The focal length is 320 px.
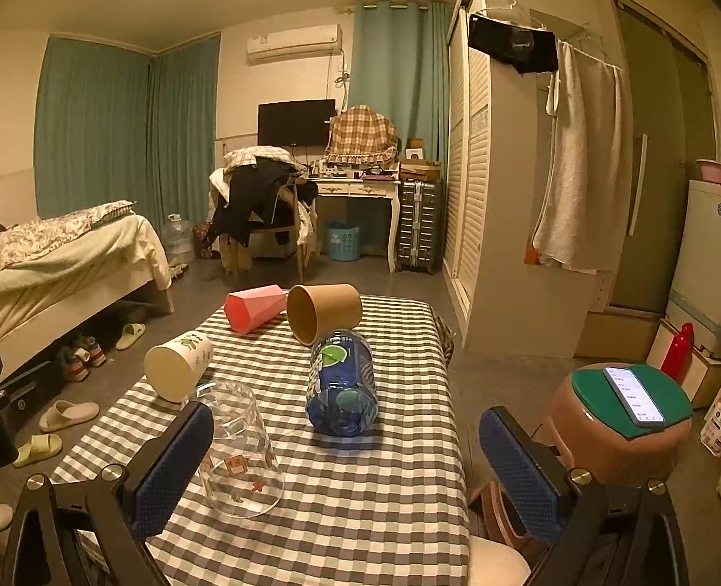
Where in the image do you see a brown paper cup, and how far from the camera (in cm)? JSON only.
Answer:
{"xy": [322, 310], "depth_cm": 42.7}

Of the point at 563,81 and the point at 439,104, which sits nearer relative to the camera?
the point at 563,81

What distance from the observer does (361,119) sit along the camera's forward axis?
2410 millimetres

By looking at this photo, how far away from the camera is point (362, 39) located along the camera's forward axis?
7.201 feet

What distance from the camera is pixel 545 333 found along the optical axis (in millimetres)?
1308

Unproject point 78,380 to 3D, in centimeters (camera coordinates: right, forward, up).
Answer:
(-123.0, 95.2, -36.0)

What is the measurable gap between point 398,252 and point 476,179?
97.7 centimetres

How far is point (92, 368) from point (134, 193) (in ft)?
8.395

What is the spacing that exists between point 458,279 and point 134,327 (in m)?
1.963

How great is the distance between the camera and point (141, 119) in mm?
2566

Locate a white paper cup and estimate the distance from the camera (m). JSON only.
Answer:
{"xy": [179, 365], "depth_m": 0.300}

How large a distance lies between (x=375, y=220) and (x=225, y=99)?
1.987m

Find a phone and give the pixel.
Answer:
[634,396]

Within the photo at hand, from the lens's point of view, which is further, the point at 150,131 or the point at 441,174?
the point at 150,131

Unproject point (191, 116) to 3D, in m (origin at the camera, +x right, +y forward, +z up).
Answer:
(-1.769, 2.695, 1.924)

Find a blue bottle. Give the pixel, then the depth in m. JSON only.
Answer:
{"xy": [343, 383], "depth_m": 0.274}

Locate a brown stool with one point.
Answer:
[616, 456]

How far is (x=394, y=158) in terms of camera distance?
97.00 inches

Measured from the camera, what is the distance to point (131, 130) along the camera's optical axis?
2.477 metres

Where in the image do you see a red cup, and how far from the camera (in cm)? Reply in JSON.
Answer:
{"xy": [252, 308], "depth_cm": 46.5}

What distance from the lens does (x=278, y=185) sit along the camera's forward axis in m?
1.610

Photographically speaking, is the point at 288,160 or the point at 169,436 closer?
the point at 169,436

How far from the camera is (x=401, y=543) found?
0.585 ft
